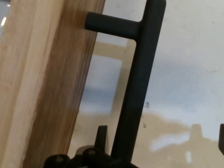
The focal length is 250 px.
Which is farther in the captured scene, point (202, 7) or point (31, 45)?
point (202, 7)

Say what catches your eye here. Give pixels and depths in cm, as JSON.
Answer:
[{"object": "black handle bar", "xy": [135, 93], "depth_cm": 16.3}]

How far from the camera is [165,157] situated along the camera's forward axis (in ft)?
0.779

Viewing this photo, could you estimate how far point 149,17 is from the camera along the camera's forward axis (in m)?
0.164

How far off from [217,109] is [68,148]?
0.486 feet

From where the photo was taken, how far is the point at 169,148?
23.9 centimetres

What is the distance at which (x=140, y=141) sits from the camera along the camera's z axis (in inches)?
9.52

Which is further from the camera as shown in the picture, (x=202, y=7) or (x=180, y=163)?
(x=202, y=7)

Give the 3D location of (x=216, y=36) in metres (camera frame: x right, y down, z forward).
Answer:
(0.104, -0.048, 0.251)

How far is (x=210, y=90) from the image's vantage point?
243 mm

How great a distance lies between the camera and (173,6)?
259 mm

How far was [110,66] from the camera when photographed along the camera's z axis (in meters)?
0.255

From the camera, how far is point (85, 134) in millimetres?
247

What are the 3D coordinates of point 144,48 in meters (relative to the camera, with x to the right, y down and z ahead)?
(0.021, -0.023, 0.163)

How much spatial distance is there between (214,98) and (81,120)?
5.17 inches

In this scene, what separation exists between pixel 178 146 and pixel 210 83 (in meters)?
0.069

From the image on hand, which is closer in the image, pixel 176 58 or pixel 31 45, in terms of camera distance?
pixel 31 45
